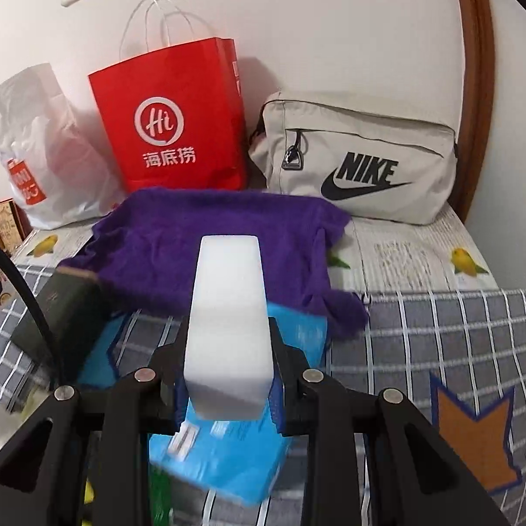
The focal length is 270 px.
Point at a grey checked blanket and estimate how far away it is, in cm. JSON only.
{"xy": [441, 331], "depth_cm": 21.2}
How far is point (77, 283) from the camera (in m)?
0.266
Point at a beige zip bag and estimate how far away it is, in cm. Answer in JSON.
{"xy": [354, 156], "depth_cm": 33.3}
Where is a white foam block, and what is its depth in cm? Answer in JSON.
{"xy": [230, 274], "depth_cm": 11.5}
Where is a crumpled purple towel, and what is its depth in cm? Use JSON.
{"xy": [165, 243], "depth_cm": 39.0}
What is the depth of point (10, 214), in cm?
68.8
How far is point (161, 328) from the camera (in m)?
0.281
